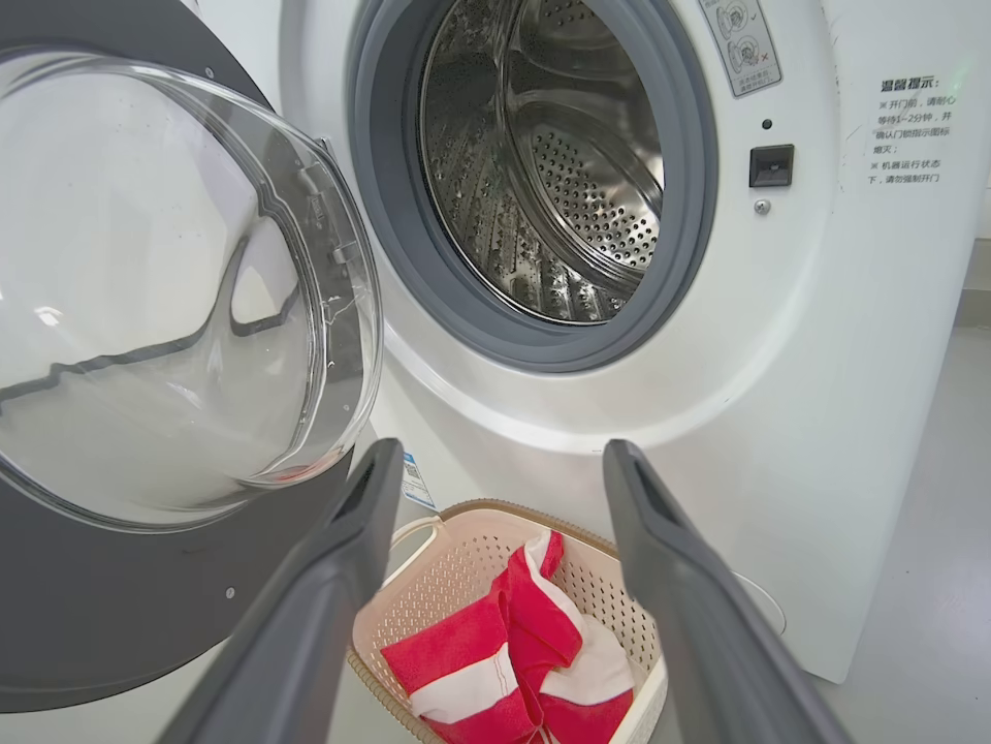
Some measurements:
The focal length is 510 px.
| max dimension of the black printed notice at (916, 122) | 49 mm. |
| camera proximity the black printed notice at (916, 122) vs the basket | The black printed notice. |
